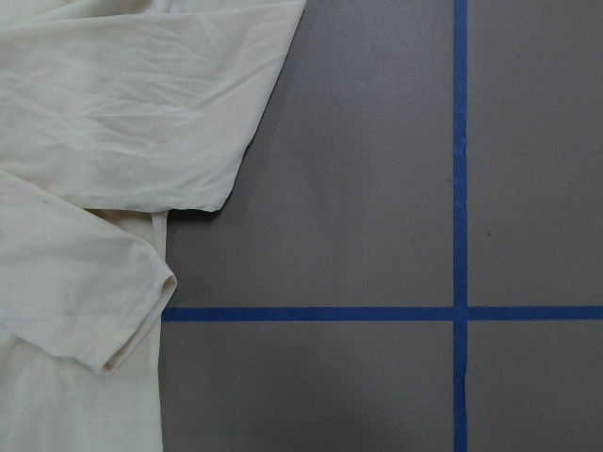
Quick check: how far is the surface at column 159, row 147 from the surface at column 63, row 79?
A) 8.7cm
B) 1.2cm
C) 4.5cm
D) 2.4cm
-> A) 8.7cm
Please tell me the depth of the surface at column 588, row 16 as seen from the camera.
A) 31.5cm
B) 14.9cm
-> A) 31.5cm
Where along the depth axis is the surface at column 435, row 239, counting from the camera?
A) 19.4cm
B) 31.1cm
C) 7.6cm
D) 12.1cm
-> B) 31.1cm
